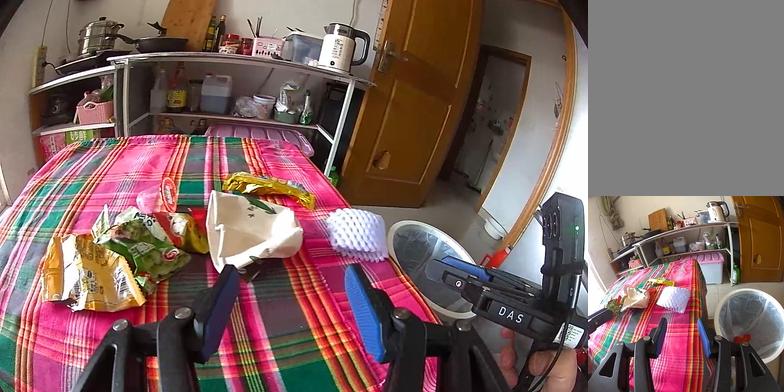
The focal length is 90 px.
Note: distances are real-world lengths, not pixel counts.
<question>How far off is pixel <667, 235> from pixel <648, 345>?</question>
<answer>About 1405 millimetres</answer>
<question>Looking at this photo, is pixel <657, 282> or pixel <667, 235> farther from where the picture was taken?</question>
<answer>Pixel <667, 235></answer>
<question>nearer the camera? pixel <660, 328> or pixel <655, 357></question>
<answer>Pixel <655, 357></answer>
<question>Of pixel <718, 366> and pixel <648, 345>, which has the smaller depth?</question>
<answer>Pixel <718, 366></answer>
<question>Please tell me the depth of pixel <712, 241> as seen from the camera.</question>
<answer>About 987 millimetres</answer>
